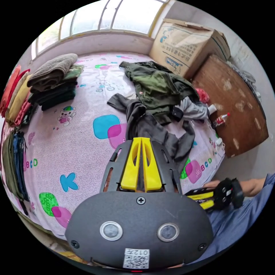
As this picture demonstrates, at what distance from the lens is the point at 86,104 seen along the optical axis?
439 millimetres

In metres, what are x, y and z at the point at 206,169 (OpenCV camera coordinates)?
(0.533, 0.236, 0.473)

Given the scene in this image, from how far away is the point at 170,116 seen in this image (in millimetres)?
511

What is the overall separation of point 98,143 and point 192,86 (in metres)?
0.983

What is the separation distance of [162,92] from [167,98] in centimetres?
5.2

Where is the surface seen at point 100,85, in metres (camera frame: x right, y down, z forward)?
(-0.311, -0.446, 0.534)

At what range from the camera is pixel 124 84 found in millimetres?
599

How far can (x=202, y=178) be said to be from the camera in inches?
17.12

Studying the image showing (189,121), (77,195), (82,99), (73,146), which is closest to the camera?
(77,195)

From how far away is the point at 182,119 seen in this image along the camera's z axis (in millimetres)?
588

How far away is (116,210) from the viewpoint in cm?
4.1

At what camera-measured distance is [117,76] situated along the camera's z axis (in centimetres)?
63.3

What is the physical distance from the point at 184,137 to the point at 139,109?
36.5 cm

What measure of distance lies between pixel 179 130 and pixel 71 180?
72.5cm

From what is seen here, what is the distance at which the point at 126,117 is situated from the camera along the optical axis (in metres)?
0.459

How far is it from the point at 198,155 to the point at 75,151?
31.08 inches

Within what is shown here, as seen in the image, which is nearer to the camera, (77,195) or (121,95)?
(77,195)

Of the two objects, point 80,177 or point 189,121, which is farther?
point 189,121

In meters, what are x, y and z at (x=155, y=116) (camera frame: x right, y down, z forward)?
(0.107, -0.147, 0.491)

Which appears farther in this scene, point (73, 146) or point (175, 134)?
point (175, 134)

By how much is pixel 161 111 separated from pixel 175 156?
0.292m

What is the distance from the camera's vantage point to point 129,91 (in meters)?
0.572

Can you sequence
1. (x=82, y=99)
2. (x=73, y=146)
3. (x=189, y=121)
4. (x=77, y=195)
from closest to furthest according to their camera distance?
(x=77, y=195), (x=73, y=146), (x=82, y=99), (x=189, y=121)
